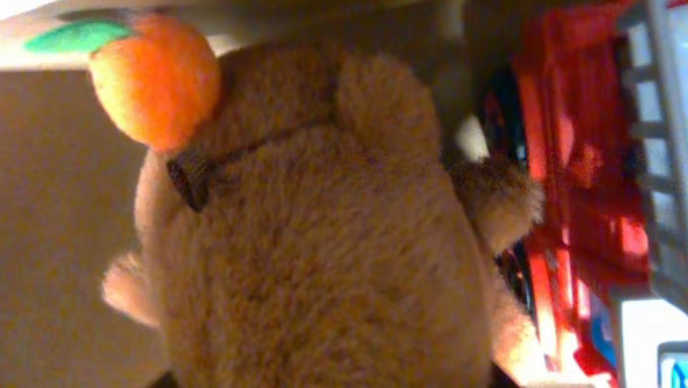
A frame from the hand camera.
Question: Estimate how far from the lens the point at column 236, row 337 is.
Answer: 6 cm

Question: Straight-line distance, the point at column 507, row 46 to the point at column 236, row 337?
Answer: 11 cm

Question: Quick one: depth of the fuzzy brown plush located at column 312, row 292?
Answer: 6 cm

